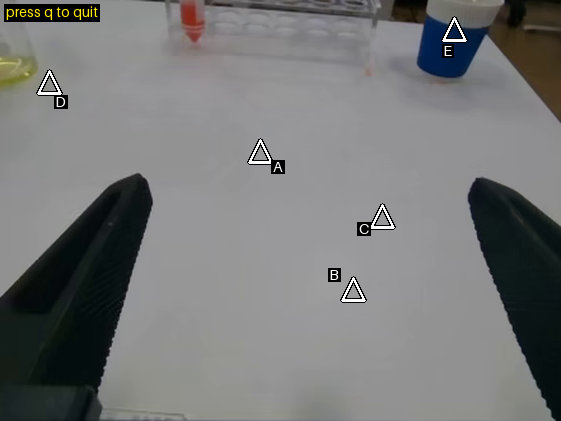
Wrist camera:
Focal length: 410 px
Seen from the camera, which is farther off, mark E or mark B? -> mark E
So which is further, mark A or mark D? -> mark D
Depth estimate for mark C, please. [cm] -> 32.1
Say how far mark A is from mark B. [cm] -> 15.6
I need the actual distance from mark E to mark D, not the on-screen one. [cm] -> 43.0
